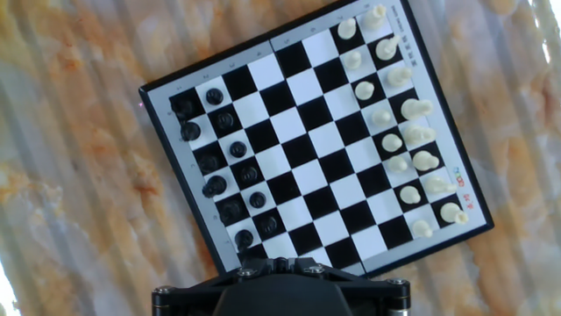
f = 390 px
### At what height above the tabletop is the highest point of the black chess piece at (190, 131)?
Its top is 1.4 inches up.

